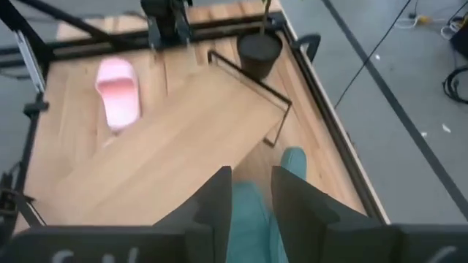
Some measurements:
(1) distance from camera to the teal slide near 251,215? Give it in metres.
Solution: 0.431
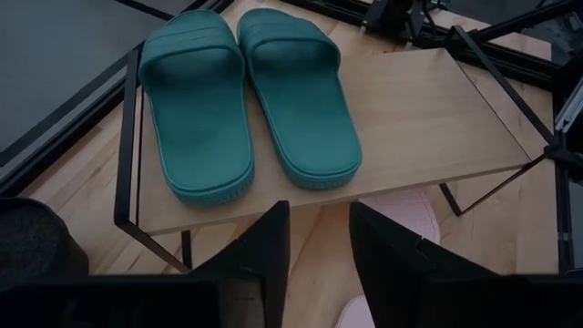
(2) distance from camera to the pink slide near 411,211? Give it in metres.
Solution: 0.377
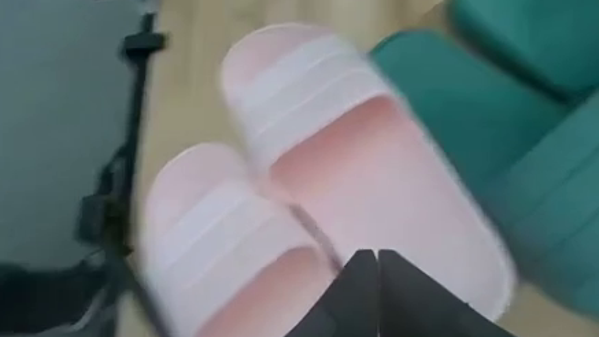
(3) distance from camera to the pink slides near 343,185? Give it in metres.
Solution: 0.280
